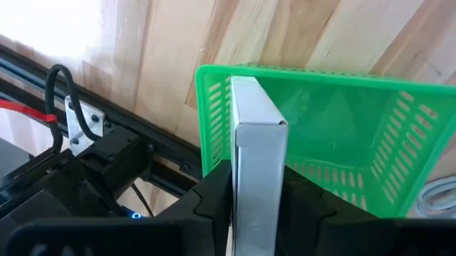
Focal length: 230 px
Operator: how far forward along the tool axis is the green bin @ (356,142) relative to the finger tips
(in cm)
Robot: 9.9 centimeters in the pointing direction.
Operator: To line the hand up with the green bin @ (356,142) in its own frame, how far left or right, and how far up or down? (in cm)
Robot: Move the gripper 10.7 centimeters right and 2.8 centimeters down.
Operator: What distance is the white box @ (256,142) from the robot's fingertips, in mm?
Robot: Around 46 millimeters to the white box @ (256,142).
